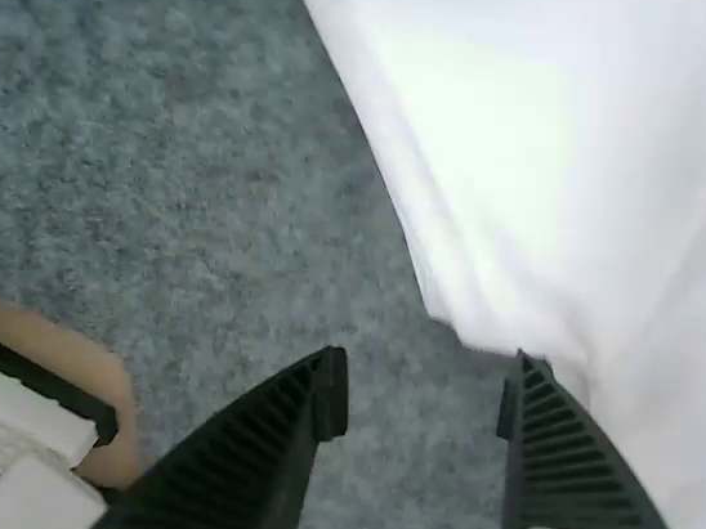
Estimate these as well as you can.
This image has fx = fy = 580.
The camera sees pixel (318, 510) at a depth of 236 mm.
Seen from the camera, pixel (115, 388) lies further off than pixel (420, 255) by about 46 mm.
Seen from the camera, pixel (691, 182) lies at a depth of 146 mm.
